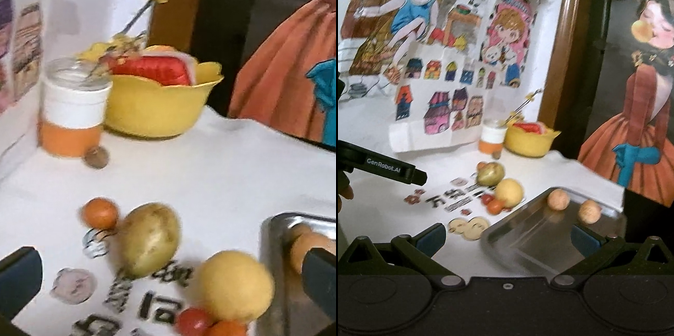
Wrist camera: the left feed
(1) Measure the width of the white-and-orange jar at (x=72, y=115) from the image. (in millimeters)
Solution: I'd estimate 79 mm.
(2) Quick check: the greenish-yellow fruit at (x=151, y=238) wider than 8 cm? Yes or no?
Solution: no
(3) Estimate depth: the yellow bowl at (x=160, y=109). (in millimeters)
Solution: 535 mm, roughly.
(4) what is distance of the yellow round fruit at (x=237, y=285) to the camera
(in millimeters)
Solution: I'd say 279 mm.
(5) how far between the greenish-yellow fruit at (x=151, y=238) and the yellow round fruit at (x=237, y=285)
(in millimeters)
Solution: They're about 79 mm apart.
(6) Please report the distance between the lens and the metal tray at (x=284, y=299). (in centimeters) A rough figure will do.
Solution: Close to 33 cm.
